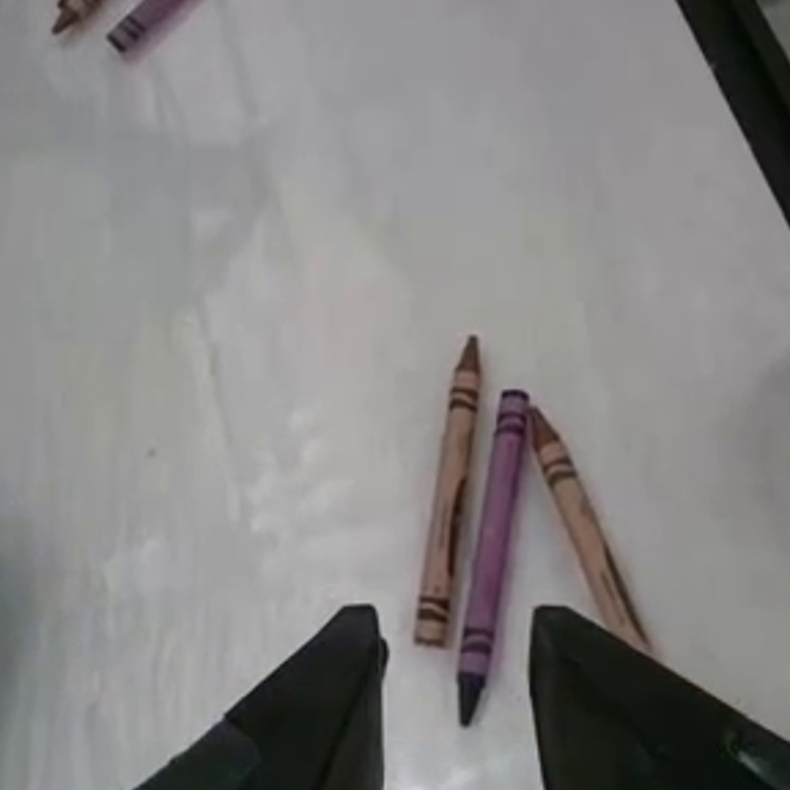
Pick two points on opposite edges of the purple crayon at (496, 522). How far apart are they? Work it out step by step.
Physical span ≈ 9.5 cm
Edges: (465, 725), (518, 389)
Span in pixels = √((518 - 465)² + (725 - 389)²) = 340 px
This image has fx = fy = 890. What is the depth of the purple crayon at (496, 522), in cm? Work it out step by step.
Distance = focal length × physical span / span in pixels = 890 × 9.5 / 340 = 24.9 cm
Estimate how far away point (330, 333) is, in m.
0.295
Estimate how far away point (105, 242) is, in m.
0.344
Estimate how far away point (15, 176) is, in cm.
37.6
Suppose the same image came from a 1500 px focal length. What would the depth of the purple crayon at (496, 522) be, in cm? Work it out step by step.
Distance = focal length × physical span / span in pixels = 1500 × 9.5 / 340 = 41.9 cm
